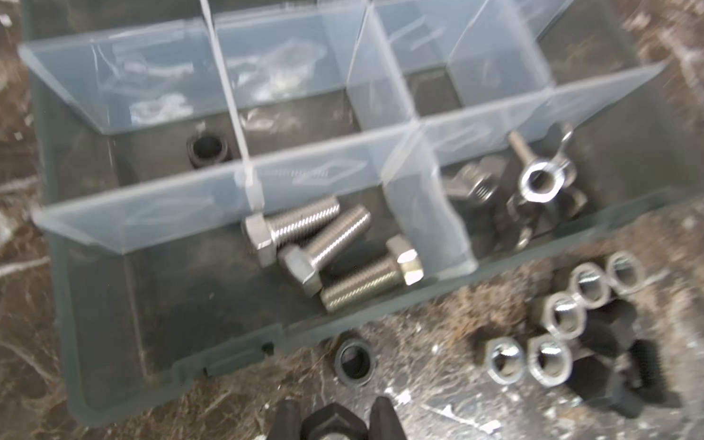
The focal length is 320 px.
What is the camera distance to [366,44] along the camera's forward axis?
0.162 m

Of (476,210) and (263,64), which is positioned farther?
(476,210)

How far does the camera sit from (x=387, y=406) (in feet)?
0.283

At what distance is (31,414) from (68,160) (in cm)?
10.7

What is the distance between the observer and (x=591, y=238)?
6.06 inches

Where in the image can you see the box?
(227, 344)

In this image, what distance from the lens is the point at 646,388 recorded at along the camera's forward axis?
177mm

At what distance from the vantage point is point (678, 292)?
21.2 cm

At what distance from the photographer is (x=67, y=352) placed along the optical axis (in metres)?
0.102

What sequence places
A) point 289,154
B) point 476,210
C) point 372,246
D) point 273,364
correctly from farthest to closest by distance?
point 476,210, point 372,246, point 273,364, point 289,154

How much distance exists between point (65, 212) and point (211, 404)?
10.0cm

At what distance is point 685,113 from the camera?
258 mm

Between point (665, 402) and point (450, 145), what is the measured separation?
0.543 feet

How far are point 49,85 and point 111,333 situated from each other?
0.102 metres

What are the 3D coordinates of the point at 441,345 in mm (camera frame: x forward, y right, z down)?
(174, 48, 64)

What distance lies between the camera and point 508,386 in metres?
0.175

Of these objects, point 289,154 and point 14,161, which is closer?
point 289,154

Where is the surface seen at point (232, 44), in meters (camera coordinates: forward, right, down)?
(0.145, -0.055, -0.074)
